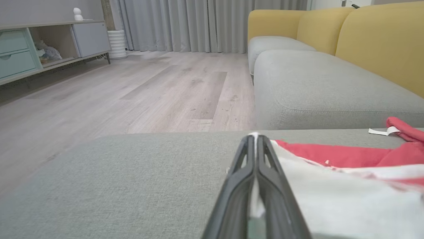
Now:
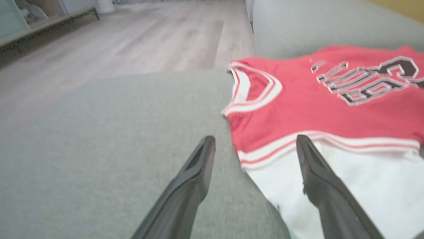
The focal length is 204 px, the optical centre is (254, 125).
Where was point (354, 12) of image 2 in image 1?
[346, 78]
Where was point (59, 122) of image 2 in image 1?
[58, 186]
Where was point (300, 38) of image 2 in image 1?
[297, 102]
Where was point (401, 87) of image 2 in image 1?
moved
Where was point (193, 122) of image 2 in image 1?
[191, 199]
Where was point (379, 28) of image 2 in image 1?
[369, 96]
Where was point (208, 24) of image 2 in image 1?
[212, 75]
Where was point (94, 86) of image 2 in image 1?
[98, 146]
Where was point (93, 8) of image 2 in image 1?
[107, 53]
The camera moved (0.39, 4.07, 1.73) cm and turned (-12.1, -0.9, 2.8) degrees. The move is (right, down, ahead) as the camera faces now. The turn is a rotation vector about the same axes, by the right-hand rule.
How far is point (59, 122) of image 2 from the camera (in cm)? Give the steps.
In image 1: (58, 186)
Lens distortion: too large to triangulate
Estimated depth ≈ 25.1 cm
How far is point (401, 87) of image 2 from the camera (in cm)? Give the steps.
In image 1: it moved, so can't triangulate
Estimated depth ≈ 22.6 cm
